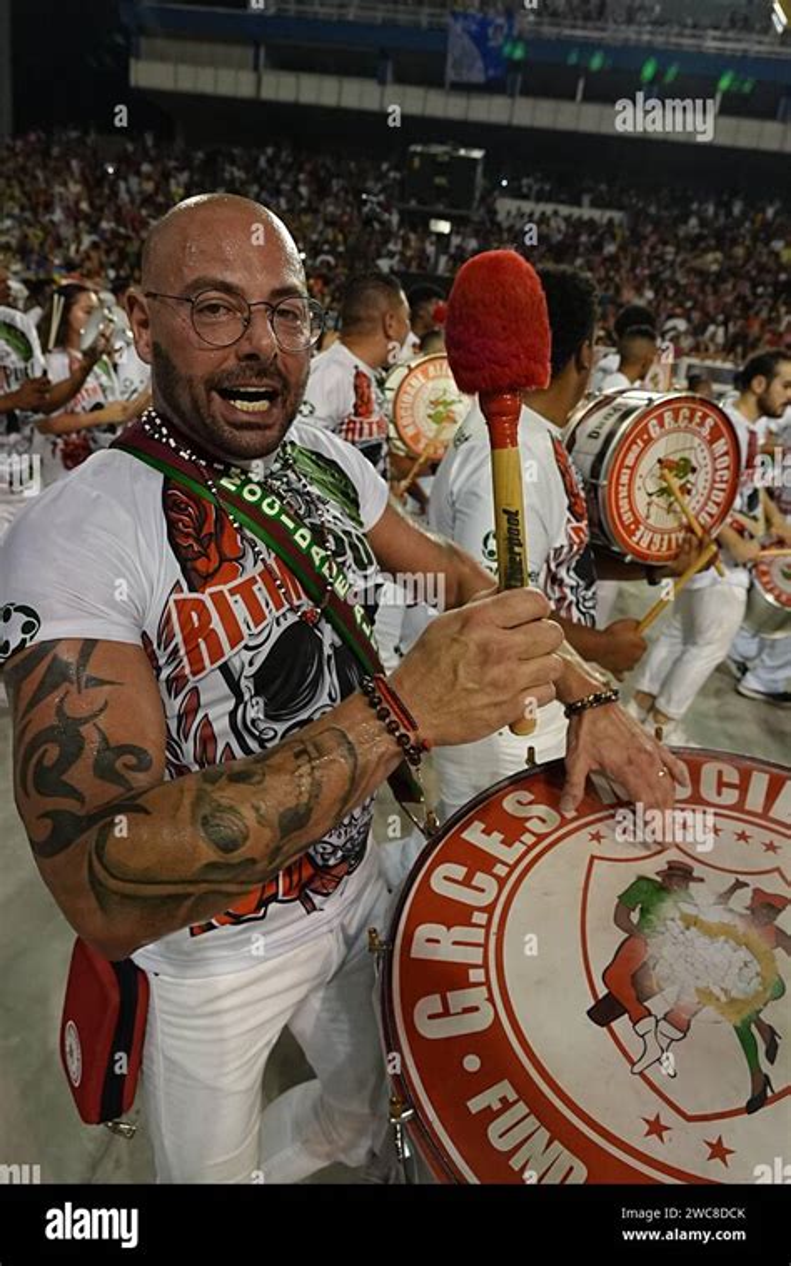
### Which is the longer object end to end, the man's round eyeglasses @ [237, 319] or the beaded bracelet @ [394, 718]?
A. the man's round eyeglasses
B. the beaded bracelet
A.

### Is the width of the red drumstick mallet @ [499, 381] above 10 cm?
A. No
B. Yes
A.

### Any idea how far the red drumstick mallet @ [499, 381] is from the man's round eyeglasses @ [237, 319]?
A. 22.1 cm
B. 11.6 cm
A.

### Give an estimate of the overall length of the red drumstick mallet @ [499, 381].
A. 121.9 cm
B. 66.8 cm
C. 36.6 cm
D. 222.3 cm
C.

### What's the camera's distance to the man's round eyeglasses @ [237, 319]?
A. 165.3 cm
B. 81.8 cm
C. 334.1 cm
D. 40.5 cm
B.

